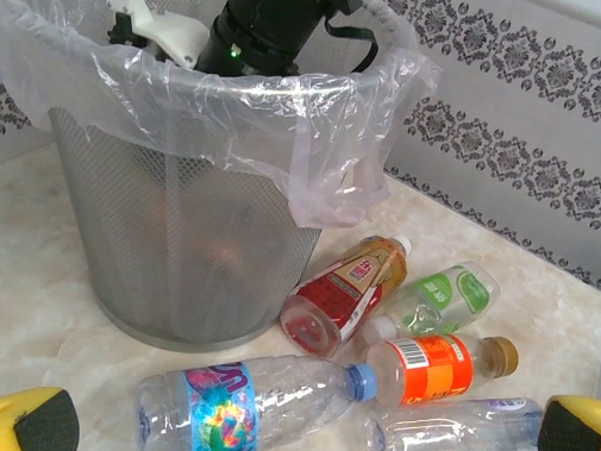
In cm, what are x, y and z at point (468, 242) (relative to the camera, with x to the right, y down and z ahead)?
(22.9, 2.3, 63.7)

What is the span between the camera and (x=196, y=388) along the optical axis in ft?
1.08

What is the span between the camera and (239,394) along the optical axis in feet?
1.09

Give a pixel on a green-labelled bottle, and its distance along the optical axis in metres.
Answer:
(449, 300), 0.470 metres

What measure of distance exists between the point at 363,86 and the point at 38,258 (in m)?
0.38

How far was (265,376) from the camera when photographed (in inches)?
13.88

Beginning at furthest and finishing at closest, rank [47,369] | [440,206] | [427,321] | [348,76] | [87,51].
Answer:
1. [440,206]
2. [427,321]
3. [47,369]
4. [348,76]
5. [87,51]

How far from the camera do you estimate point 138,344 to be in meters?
0.42

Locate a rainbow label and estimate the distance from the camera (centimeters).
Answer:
[246,401], 33.3 centimeters

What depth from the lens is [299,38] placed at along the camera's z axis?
0.962 feet

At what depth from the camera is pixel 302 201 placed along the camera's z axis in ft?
0.91

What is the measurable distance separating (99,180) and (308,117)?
154mm

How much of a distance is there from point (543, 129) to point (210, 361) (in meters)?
0.53

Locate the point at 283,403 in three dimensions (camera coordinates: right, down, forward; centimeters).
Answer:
(-1.3, 13.6, 35.1)

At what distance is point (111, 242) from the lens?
0.35 m

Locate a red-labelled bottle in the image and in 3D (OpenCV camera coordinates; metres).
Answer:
(342, 294), at (0.039, 0.064, 0.432)

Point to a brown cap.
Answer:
(505,357)

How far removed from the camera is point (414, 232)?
24.74 inches

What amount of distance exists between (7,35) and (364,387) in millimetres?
348

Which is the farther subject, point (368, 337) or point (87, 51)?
point (368, 337)

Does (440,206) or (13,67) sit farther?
(440,206)
